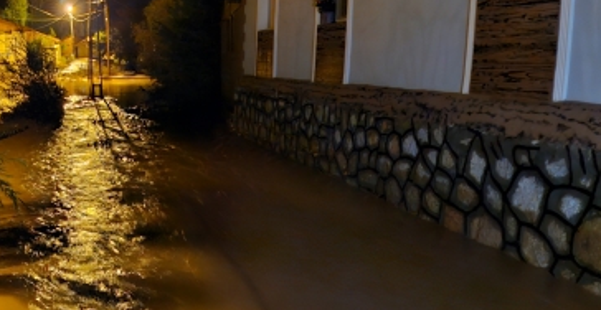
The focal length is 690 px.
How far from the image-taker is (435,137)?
7785mm

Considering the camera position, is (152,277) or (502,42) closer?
(152,277)

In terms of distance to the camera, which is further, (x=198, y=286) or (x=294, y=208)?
(x=294, y=208)

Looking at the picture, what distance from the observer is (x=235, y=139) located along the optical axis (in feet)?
50.4

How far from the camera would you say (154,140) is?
14922mm

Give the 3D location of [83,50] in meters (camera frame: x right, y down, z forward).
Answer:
(-23.72, -11.53, 73.69)

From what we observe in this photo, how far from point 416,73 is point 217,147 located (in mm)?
6402

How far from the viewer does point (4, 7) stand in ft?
198

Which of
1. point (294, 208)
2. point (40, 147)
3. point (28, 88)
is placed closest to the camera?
point (294, 208)

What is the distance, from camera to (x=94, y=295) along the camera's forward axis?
531 cm

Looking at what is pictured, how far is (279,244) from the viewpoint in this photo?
22.8 ft

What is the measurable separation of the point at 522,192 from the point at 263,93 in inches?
332

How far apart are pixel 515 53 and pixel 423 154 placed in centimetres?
174

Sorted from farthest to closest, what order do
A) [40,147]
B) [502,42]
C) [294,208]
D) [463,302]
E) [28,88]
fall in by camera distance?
[28,88] > [40,147] > [294,208] > [502,42] > [463,302]

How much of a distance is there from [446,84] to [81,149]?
323 inches

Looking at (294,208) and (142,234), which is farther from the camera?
(294,208)

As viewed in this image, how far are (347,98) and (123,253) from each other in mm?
4727

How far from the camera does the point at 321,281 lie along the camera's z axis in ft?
19.2

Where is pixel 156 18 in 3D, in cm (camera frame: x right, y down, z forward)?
(-496, -469, 2345)

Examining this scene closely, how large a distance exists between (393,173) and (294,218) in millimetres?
1447

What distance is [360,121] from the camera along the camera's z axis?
962cm

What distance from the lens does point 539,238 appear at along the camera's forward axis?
239 inches

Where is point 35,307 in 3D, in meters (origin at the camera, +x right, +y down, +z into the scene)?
(-2.00, 1.15, 4.97)
